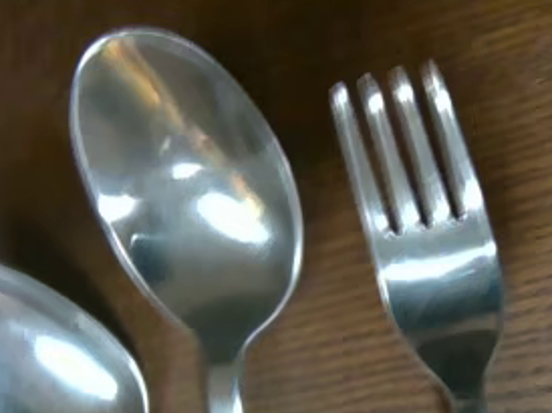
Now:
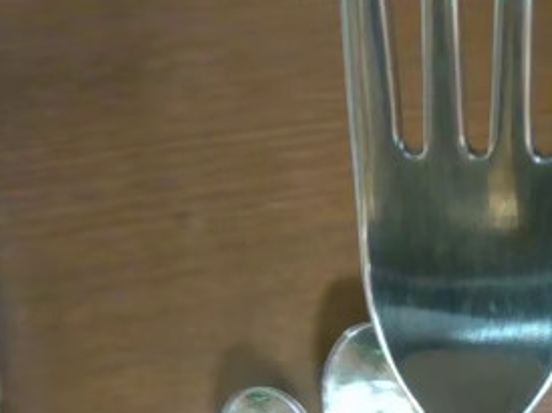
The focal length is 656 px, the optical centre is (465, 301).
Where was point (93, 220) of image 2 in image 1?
out of view
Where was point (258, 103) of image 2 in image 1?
out of view
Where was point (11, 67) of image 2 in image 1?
out of view
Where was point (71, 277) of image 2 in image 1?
out of view
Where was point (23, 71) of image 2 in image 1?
out of view
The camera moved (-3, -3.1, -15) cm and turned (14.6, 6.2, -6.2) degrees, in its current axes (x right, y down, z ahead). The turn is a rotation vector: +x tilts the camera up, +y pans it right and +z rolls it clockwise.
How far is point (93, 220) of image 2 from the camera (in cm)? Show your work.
Match in image 1: out of view, so can't triangulate
Depth: about 27.9 cm
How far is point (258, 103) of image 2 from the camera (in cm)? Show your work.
Match in image 1: out of view, so can't triangulate
Depth: about 28.4 cm
